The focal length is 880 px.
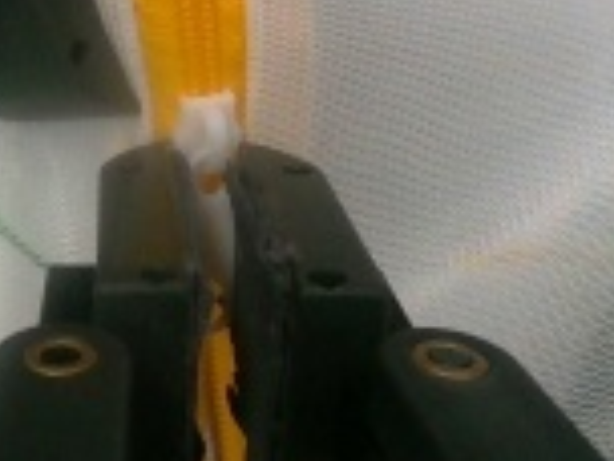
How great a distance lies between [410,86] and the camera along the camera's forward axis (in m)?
0.104

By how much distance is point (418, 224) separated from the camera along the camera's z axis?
0.109 m

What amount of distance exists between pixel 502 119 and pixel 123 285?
5.6cm

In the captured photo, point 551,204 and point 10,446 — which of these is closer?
point 10,446

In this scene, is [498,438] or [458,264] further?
[458,264]

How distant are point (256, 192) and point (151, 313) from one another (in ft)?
0.065

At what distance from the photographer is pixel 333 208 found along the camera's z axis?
86mm

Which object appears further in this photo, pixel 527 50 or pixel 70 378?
pixel 527 50

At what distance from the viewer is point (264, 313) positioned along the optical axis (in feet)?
0.258

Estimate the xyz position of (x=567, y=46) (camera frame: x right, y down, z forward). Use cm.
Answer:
(3.0, -2.2, 11.4)

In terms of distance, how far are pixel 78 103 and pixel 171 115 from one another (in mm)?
12

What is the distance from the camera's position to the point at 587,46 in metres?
0.117

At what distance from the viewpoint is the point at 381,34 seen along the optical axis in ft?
0.334

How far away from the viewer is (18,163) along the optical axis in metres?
0.107

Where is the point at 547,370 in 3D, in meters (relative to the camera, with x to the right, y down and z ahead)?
(0.026, 0.016, 0.109)

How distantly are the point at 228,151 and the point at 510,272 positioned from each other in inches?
1.47

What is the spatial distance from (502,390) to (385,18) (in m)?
0.048

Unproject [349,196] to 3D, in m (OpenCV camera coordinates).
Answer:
(0.004, -0.004, 0.105)

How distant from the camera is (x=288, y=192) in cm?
8.8

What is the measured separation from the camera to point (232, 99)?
95mm

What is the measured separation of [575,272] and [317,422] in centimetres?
4.7
